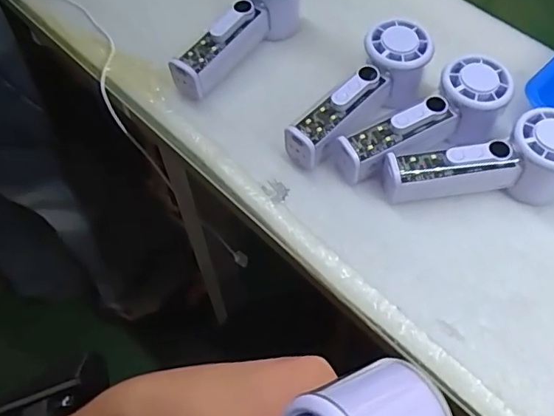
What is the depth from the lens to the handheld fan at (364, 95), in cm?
42.6
